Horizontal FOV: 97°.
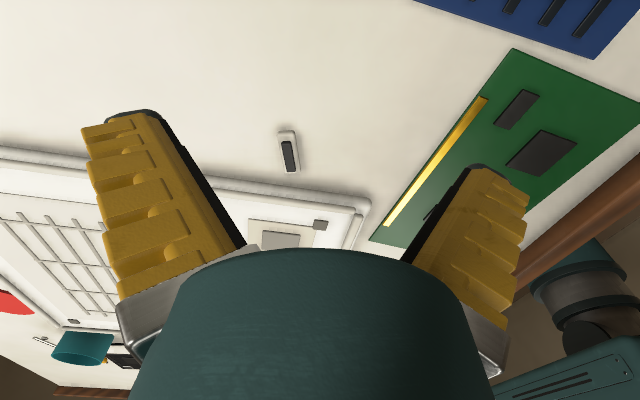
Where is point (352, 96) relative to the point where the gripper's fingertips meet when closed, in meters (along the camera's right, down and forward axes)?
(0.029, -0.078, 0.132)

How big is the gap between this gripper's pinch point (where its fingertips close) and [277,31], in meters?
0.154

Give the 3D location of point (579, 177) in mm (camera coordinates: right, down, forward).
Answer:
(285, -25, 311)

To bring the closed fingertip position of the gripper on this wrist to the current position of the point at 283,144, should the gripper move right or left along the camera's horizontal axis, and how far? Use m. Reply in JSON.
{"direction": "left", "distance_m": 0.034}

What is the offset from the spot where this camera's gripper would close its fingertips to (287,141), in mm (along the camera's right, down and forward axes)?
(-31, -43, 153)

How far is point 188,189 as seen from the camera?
0.245 ft

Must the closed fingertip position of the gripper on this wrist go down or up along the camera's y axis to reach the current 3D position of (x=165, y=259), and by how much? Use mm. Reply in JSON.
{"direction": "down", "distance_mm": 27}

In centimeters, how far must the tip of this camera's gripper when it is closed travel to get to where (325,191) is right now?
21.4

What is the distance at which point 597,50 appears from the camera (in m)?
0.218

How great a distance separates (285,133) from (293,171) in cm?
4.1

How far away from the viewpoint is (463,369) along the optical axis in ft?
0.136

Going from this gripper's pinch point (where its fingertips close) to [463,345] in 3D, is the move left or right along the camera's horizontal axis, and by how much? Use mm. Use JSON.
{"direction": "right", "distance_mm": 24}

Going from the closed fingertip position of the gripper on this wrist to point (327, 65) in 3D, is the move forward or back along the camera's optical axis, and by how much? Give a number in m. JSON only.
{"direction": "forward", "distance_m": 0.114}

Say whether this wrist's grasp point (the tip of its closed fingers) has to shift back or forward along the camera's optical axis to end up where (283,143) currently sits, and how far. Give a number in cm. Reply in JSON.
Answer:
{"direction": "forward", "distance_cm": 15.2}

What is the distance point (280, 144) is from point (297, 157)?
2.2 centimetres

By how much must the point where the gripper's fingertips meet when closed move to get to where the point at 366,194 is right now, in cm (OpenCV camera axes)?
(5.5, 0.6, 21.6)

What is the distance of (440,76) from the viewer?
23.7 centimetres

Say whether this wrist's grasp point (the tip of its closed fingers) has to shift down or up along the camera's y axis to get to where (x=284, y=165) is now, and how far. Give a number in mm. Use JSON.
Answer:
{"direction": "up", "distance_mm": 23}

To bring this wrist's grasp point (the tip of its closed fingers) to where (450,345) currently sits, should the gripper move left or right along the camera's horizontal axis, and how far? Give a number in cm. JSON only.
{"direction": "right", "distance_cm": 2.0}

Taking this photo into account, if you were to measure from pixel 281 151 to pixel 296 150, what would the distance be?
1.5 centimetres
